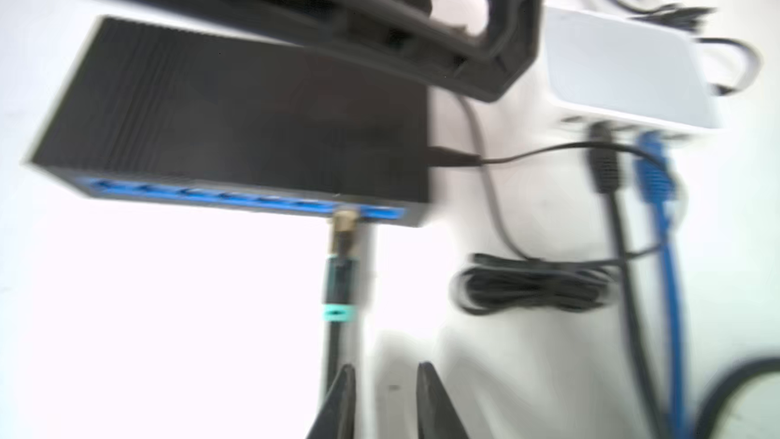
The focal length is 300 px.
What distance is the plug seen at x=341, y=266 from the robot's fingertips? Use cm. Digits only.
3.9

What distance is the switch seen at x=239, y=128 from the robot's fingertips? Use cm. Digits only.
9.9

